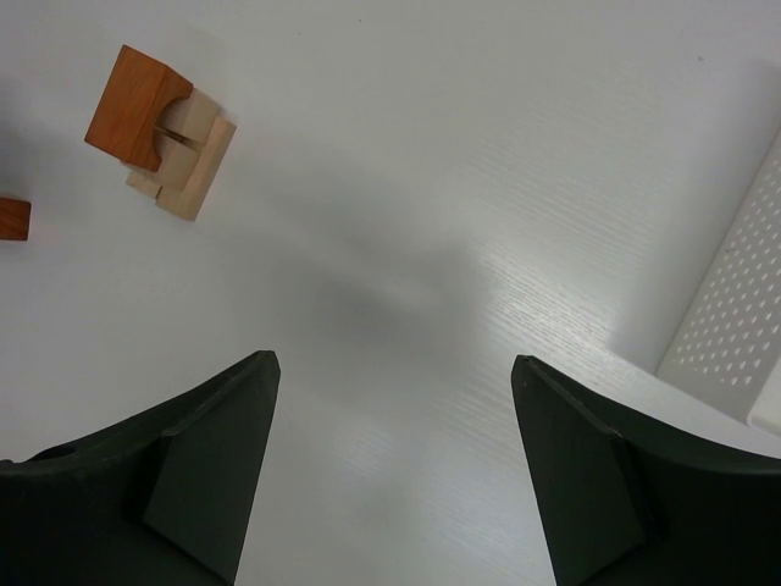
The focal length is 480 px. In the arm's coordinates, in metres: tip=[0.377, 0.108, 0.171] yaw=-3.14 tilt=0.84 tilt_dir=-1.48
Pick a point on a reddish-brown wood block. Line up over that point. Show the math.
Reddish-brown wood block: at (15, 210)
Going straight down, the gripper lands at: (420, 324)
Offset right in the picture: about -0.298 m
Offset up in the picture: about 0.084 m
Picture right, in the arm's axes = (cos(yaw), sin(yaw)) = (cos(-3.14), sin(-3.14)) = (-1.000, -0.002)
Picture up, in the arm's axes = (-sin(yaw), cos(yaw)) = (0.002, -1.000)
Move = offset right * picture right + offset up * picture up = -0.298 * (-1.000, -0.002) + 0.084 * (0.002, -1.000) = (0.298, -0.083) m
Target = tip + move = (0.377, 0.108) + (0.298, -0.083) = (0.675, 0.025) m
Distance to move = sqrt(0.298^2 + (-0.083)^2) = 0.309 m
Lined up already (within 0.02 m)? 0.309 >= 0.02, so no
